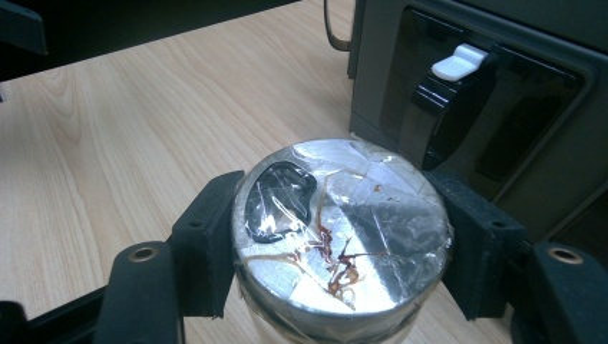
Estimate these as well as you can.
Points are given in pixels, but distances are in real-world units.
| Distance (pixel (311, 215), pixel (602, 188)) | 14.0 centimeters |
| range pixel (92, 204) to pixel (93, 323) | 19.8 centimeters |
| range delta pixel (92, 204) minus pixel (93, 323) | 16.3 centimeters |
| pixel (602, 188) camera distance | 13.4 centimeters |
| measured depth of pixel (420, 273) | 6.8 centimeters |
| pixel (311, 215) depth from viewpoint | 7.7 centimeters |
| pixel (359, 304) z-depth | 6.3 centimeters |
